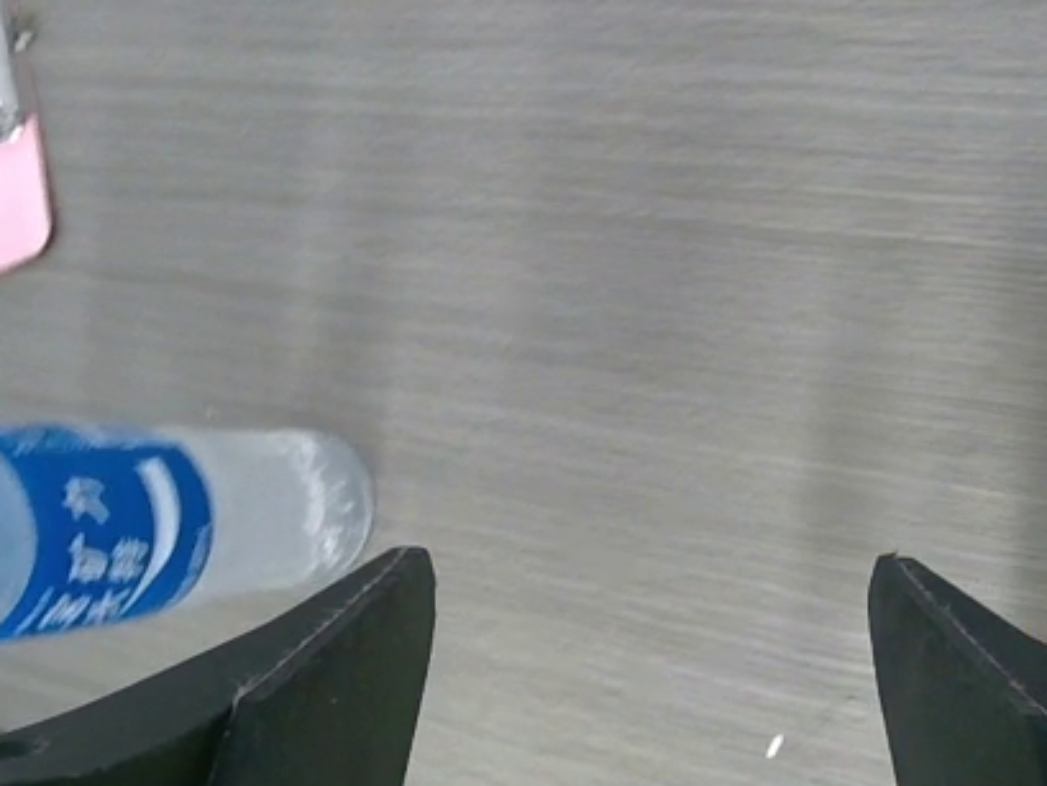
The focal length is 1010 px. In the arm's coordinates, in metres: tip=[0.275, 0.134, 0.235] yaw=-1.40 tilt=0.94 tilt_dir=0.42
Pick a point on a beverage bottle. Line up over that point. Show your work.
Beverage bottle: at (1, 533)
Spot straight below the gripper: (857, 518)
Gap right in the image ≈ -0.201 m
Gap up in the image ≈ -0.003 m
Image right, in the arm's axes = (cos(yaw), sin(yaw)) = (cos(-1.40), sin(-1.40)) = (0.170, -0.985)
Image up, in the arm's axes = (-sin(yaw), cos(yaw)) = (0.985, 0.170)
Move = gap right · image right + gap up · image up = -0.201 · (0.170, -0.985) + (-0.003) · (0.985, 0.170) = (-0.037, 0.197) m
Target = tip + move = (0.275, 0.134) + (-0.037, 0.197) = (0.238, 0.331) m
Distance to move = √((-0.037)² + 0.197²) = 0.200 m
Lined up before moving (within 0.02 m)? 0.200 ≥ 0.02, so no
